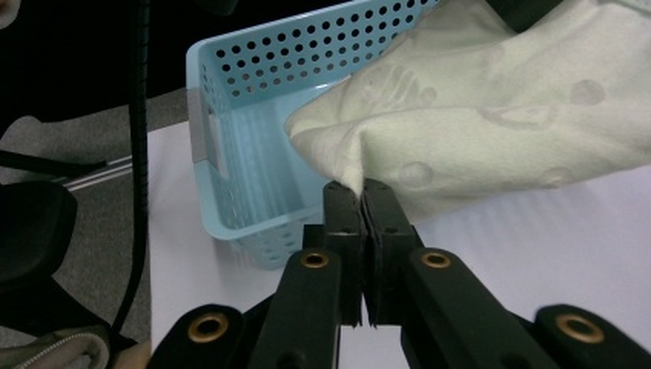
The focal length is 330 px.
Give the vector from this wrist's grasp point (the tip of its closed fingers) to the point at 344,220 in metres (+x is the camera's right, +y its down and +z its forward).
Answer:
(-0.004, 0.003, -0.027)

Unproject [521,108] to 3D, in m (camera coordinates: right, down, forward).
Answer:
(0.057, -0.022, 0.096)

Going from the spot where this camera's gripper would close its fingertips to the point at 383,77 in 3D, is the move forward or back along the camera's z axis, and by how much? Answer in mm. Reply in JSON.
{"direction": "forward", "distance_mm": 23}

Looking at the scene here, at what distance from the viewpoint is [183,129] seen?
364 millimetres

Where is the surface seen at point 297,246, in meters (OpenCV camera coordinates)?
(-0.019, 0.043, 0.231)

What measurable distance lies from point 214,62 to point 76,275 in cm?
101.7

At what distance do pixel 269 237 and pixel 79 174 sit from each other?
131.9 centimetres

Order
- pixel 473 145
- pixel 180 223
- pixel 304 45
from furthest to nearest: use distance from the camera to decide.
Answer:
pixel 304 45
pixel 180 223
pixel 473 145

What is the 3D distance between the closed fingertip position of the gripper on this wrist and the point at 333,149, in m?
0.020

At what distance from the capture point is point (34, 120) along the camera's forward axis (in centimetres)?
144.4

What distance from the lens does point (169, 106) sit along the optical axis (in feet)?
4.414

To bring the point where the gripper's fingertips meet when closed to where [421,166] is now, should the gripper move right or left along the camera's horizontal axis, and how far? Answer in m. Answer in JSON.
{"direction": "right", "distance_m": 0.023}

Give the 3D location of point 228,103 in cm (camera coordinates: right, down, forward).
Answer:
(-10.3, -8.5, 35.4)

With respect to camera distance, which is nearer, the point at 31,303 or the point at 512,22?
the point at 512,22

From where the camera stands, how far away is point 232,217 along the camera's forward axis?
224 mm

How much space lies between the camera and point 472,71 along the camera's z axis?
10.9cm

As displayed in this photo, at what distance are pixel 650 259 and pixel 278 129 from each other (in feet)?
1.042

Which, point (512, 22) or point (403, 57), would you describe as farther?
point (403, 57)

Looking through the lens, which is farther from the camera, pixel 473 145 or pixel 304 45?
pixel 304 45

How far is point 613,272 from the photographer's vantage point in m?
0.232

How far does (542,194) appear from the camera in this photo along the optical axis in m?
0.273

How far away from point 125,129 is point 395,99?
149.8 centimetres

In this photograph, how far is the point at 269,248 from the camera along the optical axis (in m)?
0.223

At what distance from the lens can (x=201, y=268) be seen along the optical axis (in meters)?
0.272

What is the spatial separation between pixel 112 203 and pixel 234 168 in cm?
107.6

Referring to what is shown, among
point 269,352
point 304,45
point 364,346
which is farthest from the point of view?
point 304,45

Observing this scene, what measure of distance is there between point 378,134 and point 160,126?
4.546ft
